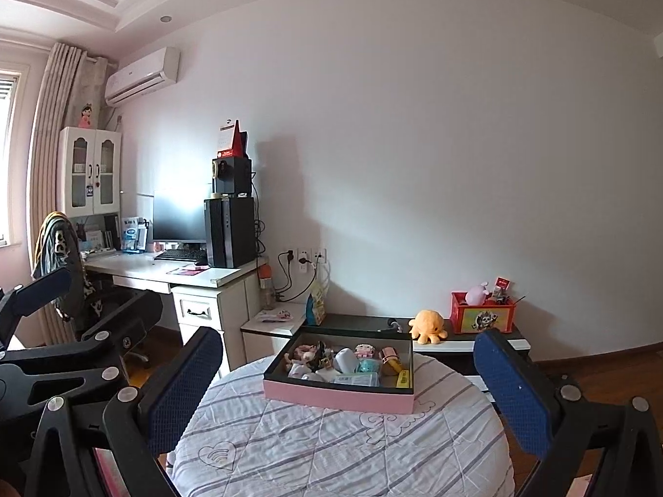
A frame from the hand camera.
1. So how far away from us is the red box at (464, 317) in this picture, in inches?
56.4 in from the camera.
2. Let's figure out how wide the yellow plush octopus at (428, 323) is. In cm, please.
Maybe 15.9 cm.
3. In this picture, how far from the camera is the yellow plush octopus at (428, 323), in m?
Somewhere near 1.390 m.
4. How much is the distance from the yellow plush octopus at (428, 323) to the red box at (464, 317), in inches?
Around 8.2 in, point to point.
